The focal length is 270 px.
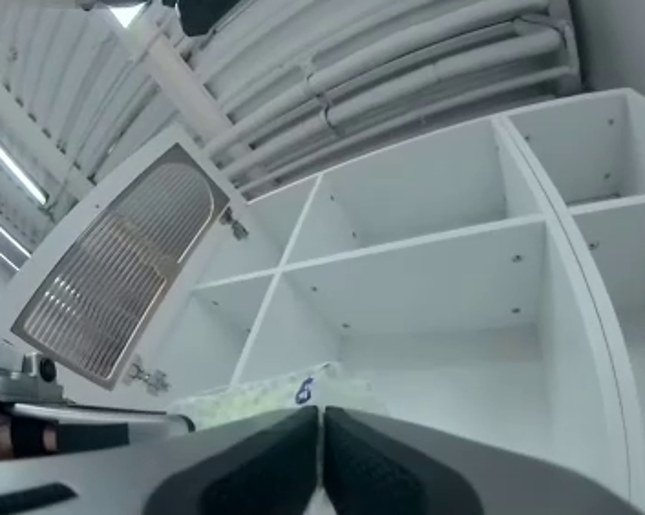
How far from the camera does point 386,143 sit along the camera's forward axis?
1253 millimetres

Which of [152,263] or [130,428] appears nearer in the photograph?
[130,428]

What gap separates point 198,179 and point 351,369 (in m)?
0.612

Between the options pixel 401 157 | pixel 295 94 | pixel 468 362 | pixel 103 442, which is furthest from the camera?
pixel 295 94

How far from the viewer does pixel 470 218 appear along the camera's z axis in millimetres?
638

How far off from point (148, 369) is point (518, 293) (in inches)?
26.73

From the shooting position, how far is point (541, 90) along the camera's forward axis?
0.881m

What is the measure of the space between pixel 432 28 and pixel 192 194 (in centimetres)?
99.8

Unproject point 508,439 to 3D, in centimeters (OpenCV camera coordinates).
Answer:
(28.0, 26.8, 31.6)

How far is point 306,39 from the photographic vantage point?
1.244 meters

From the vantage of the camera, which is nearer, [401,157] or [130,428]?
[130,428]

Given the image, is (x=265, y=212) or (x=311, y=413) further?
(x=265, y=212)

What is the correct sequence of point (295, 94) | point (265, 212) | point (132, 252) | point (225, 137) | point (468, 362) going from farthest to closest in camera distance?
1. point (225, 137)
2. point (295, 94)
3. point (265, 212)
4. point (132, 252)
5. point (468, 362)

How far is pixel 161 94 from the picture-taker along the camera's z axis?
64.65 inches

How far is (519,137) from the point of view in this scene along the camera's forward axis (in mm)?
388

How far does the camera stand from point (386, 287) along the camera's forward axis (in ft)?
1.400

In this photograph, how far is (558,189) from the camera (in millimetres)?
504

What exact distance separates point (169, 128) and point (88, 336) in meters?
0.539

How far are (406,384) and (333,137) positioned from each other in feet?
3.753

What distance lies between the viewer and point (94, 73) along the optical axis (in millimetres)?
1541

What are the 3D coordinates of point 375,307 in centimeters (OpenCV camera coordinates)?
(9.4, 8.8, 47.5)

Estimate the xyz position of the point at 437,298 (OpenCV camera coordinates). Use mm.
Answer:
(183, 64, 416)

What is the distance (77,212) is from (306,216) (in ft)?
1.512
